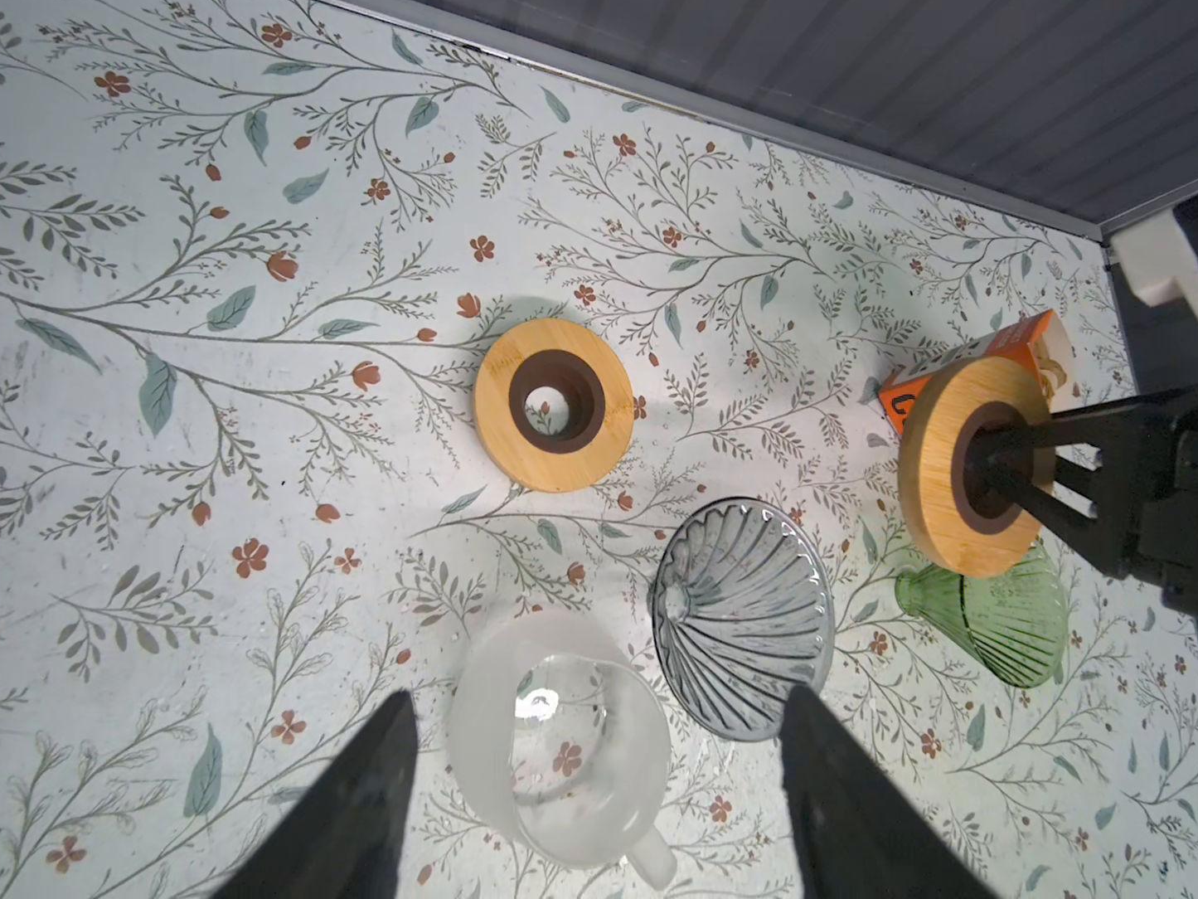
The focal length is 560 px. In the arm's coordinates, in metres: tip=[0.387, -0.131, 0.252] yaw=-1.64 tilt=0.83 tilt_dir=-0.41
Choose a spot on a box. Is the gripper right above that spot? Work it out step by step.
Box: pixel (1030, 341)
Spot straight below the gripper: (438, 634)
Gap right in the picture: about 0.353 m
Gap up in the picture: about 0.167 m
Picture right, in the arm's axes = (cos(yaw), sin(yaw)) = (cos(-1.64), sin(-1.64)) = (-0.069, -0.998)
Picture up, in the arm's axes = (-sin(yaw), cos(yaw)) = (0.998, -0.069)
Move = gap right * picture right + gap up * picture up = 0.353 * (-0.069, -0.998) + 0.167 * (0.998, -0.069) = (0.142, -0.364) m
Target = tip + move = (0.387, -0.131) + (0.142, -0.364) = (0.529, -0.495) m
Length of the move = sqrt(0.142^2 + (-0.364)^2) = 0.391 m
Lined up (within 0.02 m)? 0.391 >= 0.02, so no
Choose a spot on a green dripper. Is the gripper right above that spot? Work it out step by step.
Green dripper: pixel (1003, 617)
Spot straight below the gripper: (438, 634)
Gap right in the picture: about 0.373 m
Gap up in the picture: about 0.003 m
Picture right, in the arm's axes = (cos(yaw), sin(yaw)) = (cos(-1.64), sin(-1.64)) = (-0.069, -0.998)
Picture up, in the arm's axes = (-sin(yaw), cos(yaw)) = (0.998, -0.069)
Move = gap right * picture right + gap up * picture up = 0.373 * (-0.069, -0.998) + 0.003 * (0.998, -0.069) = (-0.023, -0.372) m
Target = tip + move = (0.387, -0.131) + (-0.023, -0.372) = (0.364, -0.503) m
Length of the move = sqrt((-0.023)^2 + (-0.372)^2) = 0.373 m
Lined up (within 0.02 m)? 0.373 >= 0.02, so no
